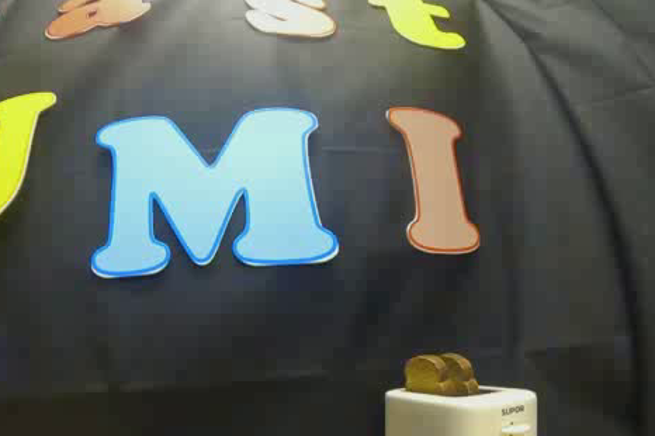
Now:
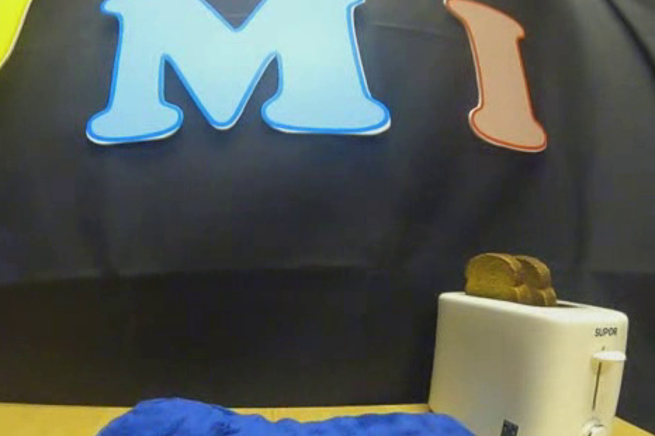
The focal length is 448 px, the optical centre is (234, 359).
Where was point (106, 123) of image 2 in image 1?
[107, 258]
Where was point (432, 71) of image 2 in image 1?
[375, 187]
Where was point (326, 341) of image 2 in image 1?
[295, 434]
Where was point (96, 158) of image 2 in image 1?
[100, 287]
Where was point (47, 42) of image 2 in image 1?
[51, 167]
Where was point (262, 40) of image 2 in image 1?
[232, 175]
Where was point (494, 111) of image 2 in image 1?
[429, 221]
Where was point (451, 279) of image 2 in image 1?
[396, 376]
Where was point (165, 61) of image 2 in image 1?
[153, 199]
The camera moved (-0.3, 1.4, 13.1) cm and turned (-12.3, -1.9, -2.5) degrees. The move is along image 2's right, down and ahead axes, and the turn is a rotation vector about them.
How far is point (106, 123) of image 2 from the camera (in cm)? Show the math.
Match in image 1: (107, 258)
Lens distortion: too large to triangulate
Depth ≈ 48.6 cm
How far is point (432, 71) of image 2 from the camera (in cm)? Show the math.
Match in image 1: (375, 187)
Lens distortion: too large to triangulate
Depth ≈ 46.6 cm
